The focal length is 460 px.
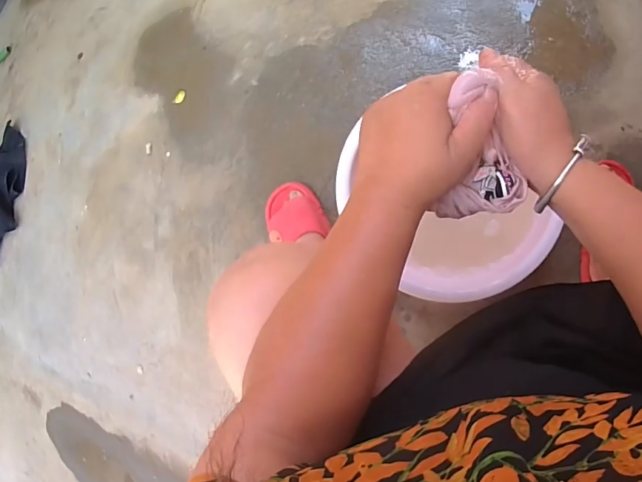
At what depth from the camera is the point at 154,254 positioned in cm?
91.7

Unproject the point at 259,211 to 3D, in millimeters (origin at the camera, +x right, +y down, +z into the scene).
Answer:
(-118, -57, 859)

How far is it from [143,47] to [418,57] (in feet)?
2.12

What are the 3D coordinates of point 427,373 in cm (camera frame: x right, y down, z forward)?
(9.9, 12.5, 41.2)

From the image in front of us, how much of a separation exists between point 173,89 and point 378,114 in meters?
0.75

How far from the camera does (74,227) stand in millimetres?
997

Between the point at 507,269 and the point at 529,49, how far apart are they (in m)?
0.43

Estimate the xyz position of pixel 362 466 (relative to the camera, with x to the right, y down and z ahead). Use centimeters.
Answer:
(1.8, 12.4, 23.1)

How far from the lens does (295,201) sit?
2.637 feet

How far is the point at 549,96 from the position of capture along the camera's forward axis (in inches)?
11.57

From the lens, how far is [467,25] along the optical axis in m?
0.77

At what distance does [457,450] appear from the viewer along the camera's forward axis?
0.22m

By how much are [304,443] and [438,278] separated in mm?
461

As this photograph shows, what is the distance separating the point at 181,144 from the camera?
920 millimetres

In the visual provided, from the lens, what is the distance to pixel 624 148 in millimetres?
699

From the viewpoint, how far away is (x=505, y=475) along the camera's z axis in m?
0.17
